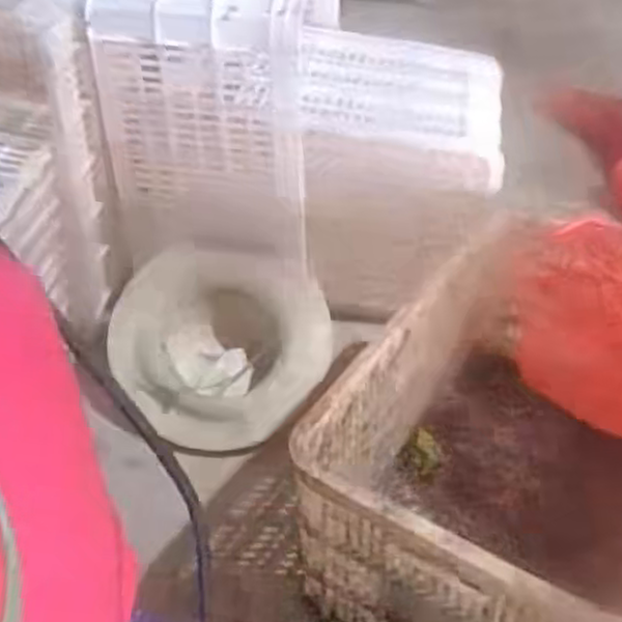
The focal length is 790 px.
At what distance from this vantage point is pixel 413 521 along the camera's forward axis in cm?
68.7

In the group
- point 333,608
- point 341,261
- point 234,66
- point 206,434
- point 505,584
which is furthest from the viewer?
point 341,261

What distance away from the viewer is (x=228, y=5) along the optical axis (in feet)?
3.024

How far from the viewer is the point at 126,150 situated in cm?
110.7

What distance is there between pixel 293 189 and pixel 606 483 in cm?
57.0

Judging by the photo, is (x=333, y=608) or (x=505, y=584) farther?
(x=333, y=608)

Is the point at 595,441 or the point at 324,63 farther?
the point at 324,63

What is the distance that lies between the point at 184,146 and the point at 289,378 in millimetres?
352

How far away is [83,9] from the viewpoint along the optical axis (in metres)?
0.962

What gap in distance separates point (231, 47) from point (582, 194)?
91.9cm

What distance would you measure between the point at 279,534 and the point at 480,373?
354 millimetres

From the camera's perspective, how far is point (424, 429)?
1088 mm

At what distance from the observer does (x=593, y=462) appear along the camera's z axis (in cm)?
101.8

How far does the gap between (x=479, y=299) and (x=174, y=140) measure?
18.70 inches

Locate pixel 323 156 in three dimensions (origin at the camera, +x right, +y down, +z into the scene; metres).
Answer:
(0.018, -0.217, 1.099)

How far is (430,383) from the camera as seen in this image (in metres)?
1.089

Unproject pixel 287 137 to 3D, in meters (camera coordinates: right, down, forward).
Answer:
(-0.031, -0.232, 1.048)

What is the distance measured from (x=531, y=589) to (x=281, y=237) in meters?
0.647

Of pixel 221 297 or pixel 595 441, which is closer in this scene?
pixel 595 441

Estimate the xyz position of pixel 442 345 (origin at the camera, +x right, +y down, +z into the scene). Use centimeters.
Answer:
(18.1, 4.8, 108.4)

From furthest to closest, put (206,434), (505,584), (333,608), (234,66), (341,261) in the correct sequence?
1. (341,261)
2. (206,434)
3. (234,66)
4. (333,608)
5. (505,584)

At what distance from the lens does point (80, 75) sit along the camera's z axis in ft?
3.380

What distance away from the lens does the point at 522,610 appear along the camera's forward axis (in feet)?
2.228
